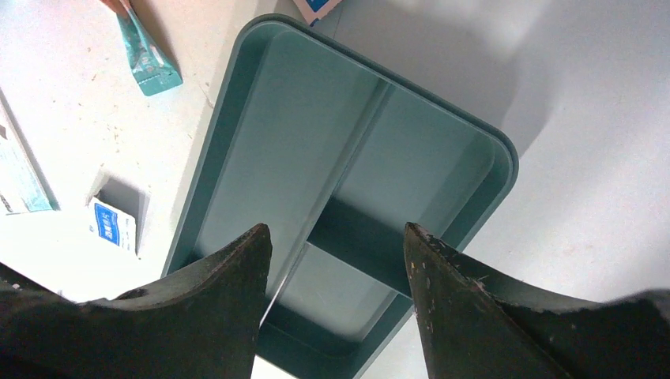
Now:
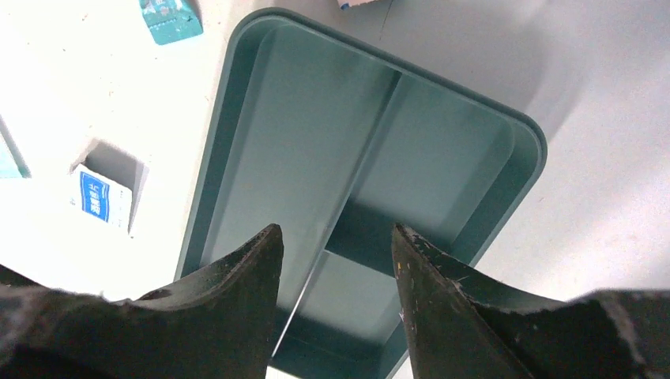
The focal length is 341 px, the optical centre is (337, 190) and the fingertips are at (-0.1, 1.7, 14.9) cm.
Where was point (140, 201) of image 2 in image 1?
[144, 227]
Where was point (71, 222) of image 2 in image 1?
[89, 246]
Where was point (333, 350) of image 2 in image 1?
[310, 343]
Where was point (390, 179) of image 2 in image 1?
[370, 180]
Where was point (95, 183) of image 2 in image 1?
[106, 212]
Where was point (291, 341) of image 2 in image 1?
[269, 329]
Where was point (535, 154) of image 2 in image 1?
[506, 166]
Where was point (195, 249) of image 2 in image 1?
[182, 253]
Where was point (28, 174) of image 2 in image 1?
[57, 207]
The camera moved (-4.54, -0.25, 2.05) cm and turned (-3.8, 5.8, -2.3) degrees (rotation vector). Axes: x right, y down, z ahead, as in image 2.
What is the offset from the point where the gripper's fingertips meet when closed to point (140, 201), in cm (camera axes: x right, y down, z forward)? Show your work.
Same point in image 1: (144, 227)
Lens distortion: small
Without the rotation = (144, 227) rotated by (3.8, -5.8, 2.3) degrees = (95, 197)
Parallax in x = 95 − 140 = -45 px
Pixels from centre = 95 − 337 = -242 px
Depth = (focal length × move right − pixels from centre × move ahead) ÷ parallax = (341 × (-4.54) − (-242) × 2.05) ÷ (-45) = (-1548.14 − (-496.1)) ÷ (-45) = -1052.04 ÷ (-45) = 23.4 cm
Right of the camera = (x − centre x) × depth ÷ focal length = (140 − 337) × 23.4 ÷ 341 = -13.5 cm
Down from the camera = (y − centre y) × depth ÷ focal length = (201 − 190) × 23.4 ÷ 341 = 0.8 cm
From the fingertips = (right, down, depth) − fingertips = (-13.5, 0.8, 23.4) − (-0.1, 1.7, 14.9) = (-13.4, -0.9, 8.5) cm
Between the fingers? no
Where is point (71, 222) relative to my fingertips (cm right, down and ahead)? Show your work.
Same point in image 1: (89, 246)
Lens distortion: small
Without the rotation = (89, 246) rotated by (3.8, -5.8, 2.3) degrees = (32, 215)
Parallax in x = 32 − 71 = -39 px
Pixels from centre = 32 − 337 = -305 px
Depth = (focal length × move right − pixels from centre × move ahead) ÷ parallax = (341 × (-4.54) − (-305) × 2.05) ÷ (-39) = (-1548.14 − (-625.25)) ÷ (-39) = -922.89 ÷ (-39) = 23.7 cm
Right of the camera ≈ -18.8 cm
Down from the camera ≈ 2.2 cm
From the fingertips = (right, down, depth) − fingertips = (-18.8, 2.2, 23.7) − (-0.1, 1.7, 14.9) = (-18.7, 0.5, 8.8) cm
Between the fingers? no
